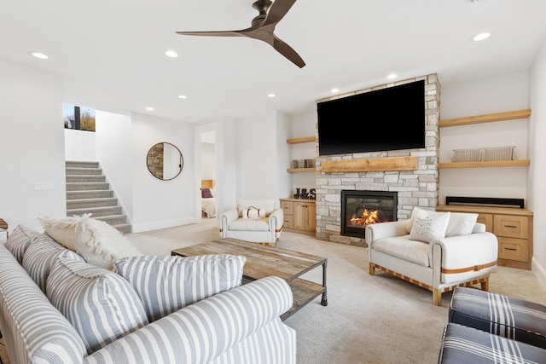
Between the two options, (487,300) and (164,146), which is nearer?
(487,300)

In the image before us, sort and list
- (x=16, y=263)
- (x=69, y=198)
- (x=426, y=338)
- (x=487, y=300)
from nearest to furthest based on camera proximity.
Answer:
(x=16, y=263) → (x=487, y=300) → (x=426, y=338) → (x=69, y=198)

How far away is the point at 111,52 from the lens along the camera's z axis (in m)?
2.82

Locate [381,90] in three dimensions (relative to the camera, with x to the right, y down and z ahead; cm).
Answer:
(166, -139, 388)

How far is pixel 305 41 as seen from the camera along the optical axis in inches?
105

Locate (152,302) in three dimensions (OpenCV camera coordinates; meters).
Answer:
(-0.47, 0.47, 0.99)

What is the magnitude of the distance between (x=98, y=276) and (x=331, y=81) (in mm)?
3725

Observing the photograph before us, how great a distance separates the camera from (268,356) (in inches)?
42.7

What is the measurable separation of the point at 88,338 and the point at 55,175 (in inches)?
138

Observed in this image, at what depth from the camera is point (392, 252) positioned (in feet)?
8.61

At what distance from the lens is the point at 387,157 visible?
391 centimetres

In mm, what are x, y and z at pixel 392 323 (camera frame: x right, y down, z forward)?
(926, 1101, 1980)

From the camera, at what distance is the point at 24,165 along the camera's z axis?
3096 mm

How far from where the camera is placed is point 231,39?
261 cm

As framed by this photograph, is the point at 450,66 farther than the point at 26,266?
Yes

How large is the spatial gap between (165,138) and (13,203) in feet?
10.5

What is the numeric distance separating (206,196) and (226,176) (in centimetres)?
272

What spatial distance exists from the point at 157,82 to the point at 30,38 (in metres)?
1.38

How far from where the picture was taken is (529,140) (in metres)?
3.34

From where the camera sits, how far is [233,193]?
5.86 meters

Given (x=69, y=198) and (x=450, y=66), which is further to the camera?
(x=69, y=198)

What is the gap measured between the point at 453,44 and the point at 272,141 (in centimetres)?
328

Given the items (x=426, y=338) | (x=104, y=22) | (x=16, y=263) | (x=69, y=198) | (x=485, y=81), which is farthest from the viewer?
(x=69, y=198)
